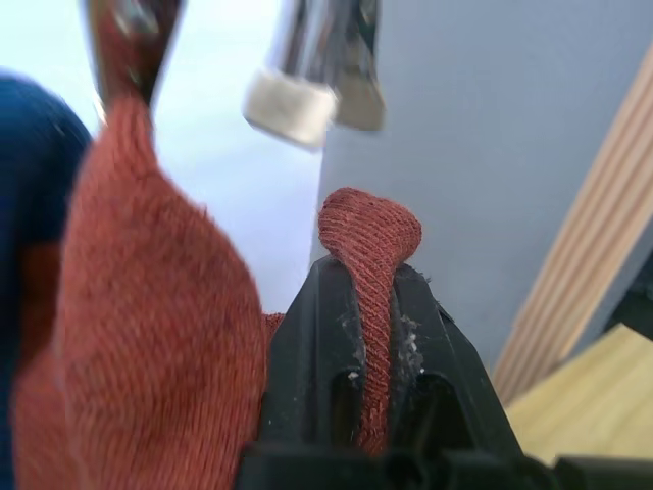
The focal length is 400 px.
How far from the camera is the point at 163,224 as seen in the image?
0.189ft

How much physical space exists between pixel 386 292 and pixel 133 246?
0.142 ft

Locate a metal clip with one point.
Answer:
[305, 96]

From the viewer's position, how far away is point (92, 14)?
0.063 metres

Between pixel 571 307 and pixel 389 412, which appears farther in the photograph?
pixel 571 307

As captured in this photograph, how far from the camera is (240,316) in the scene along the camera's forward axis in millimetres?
62

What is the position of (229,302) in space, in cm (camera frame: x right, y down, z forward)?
(-1.5, 0.9, 6.1)

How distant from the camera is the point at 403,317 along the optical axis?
7.1 centimetres

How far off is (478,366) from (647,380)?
0.345 metres

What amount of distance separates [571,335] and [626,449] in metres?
0.107

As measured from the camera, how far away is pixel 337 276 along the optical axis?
7.6 centimetres

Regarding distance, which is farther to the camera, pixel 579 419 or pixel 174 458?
pixel 579 419

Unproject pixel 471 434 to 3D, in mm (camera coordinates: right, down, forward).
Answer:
(21, 27, 57)

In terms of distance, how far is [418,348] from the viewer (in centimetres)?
6.6

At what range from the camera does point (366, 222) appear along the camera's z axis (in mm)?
86

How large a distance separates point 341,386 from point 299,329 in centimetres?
1.3

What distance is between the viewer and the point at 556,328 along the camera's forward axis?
0.350 metres
